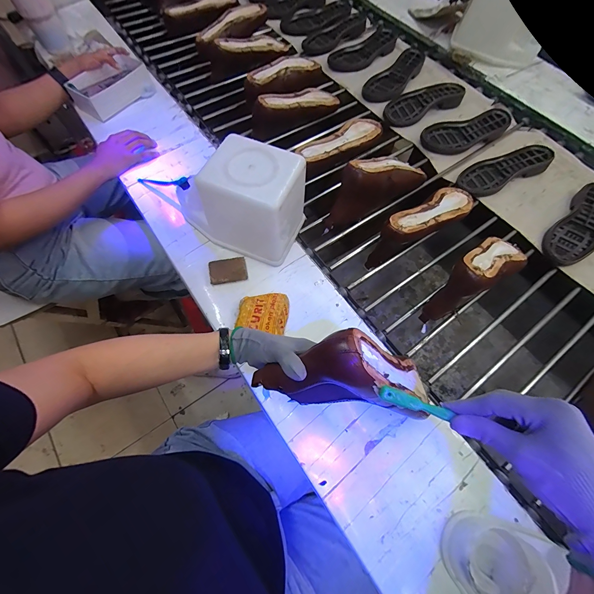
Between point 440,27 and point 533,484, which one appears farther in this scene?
point 440,27

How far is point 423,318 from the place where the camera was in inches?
22.75

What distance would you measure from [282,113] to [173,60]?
1.655 feet

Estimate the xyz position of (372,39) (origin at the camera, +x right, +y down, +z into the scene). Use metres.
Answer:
(0.252, -0.855, 0.973)

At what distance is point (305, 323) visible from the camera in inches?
21.37

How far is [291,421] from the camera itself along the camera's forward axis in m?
0.468

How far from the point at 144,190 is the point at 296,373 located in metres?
0.569

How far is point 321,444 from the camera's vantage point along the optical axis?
0.455 m

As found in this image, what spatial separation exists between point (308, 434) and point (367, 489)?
0.113m

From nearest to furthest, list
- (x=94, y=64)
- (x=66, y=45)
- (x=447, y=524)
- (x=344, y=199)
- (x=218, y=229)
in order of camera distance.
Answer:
(x=447, y=524) → (x=218, y=229) → (x=344, y=199) → (x=94, y=64) → (x=66, y=45)

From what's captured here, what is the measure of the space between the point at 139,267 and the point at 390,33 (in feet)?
3.571

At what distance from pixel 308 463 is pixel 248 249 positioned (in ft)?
1.266

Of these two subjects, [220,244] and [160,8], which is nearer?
[220,244]

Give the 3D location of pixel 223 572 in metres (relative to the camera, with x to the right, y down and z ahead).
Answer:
(-0.061, 0.228, 0.243)

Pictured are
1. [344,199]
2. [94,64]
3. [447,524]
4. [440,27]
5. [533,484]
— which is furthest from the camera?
[440,27]

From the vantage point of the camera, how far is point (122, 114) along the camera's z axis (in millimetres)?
769

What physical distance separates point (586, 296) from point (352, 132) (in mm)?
644

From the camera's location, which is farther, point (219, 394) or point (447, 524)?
point (219, 394)

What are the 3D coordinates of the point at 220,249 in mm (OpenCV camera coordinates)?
(-154, -96, 593)

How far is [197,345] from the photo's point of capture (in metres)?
0.377

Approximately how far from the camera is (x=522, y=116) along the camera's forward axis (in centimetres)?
86.8

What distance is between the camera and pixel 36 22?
826 millimetres

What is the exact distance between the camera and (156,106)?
787mm
